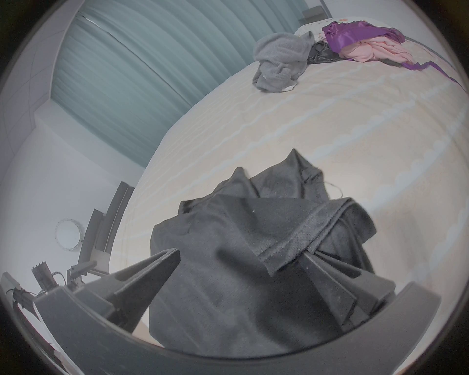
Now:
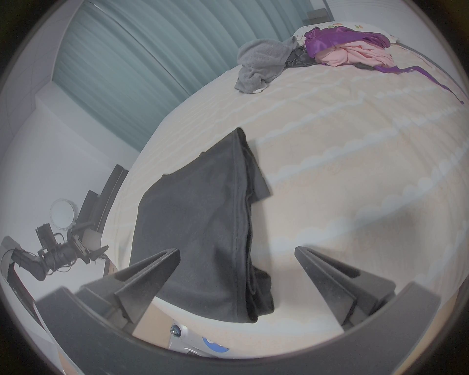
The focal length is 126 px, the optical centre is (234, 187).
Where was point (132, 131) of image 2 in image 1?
[135, 146]
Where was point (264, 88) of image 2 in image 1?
[294, 85]
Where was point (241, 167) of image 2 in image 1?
moved
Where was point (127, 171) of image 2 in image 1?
[132, 187]
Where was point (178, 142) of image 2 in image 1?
[193, 155]
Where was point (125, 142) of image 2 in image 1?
[129, 158]
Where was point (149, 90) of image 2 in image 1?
[150, 103]
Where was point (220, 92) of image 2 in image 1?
[233, 96]
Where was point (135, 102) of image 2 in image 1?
[136, 117]
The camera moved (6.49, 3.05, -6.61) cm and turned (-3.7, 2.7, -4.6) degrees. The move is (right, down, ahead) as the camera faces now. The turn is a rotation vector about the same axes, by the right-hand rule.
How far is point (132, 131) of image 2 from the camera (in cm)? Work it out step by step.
Match in image 1: (135, 146)
Lens distortion: too large to triangulate
Estimated depth ≈ 168.6 cm
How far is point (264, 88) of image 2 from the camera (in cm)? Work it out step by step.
Match in image 1: (294, 85)
Lens distortion: too large to triangulate
Estimated depth ≈ 27.9 cm
